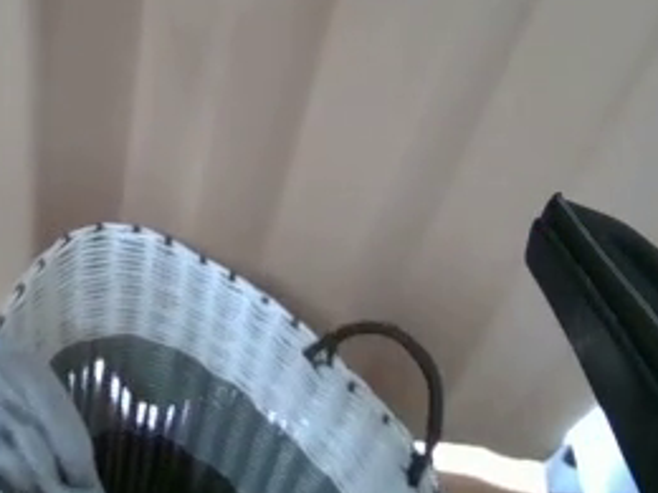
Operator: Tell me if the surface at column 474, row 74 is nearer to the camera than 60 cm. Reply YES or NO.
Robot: NO
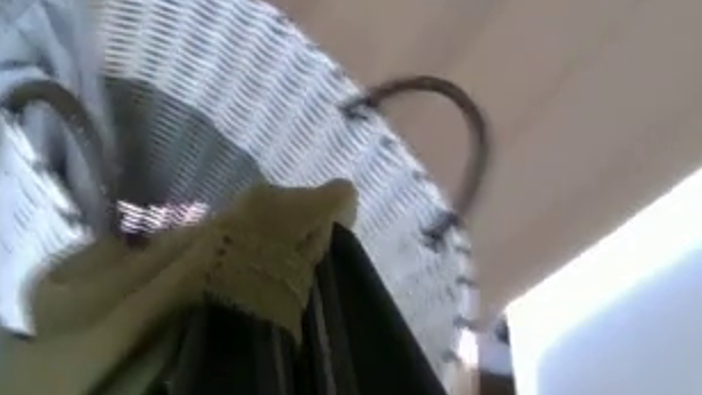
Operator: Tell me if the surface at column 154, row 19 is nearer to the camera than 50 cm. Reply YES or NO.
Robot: NO
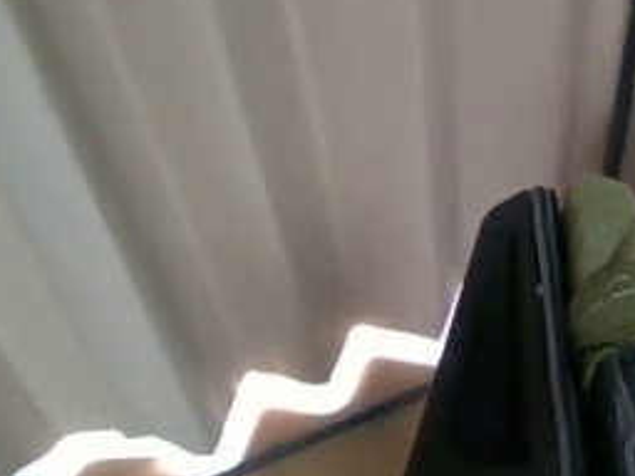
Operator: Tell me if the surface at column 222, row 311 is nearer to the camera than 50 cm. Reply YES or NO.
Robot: NO
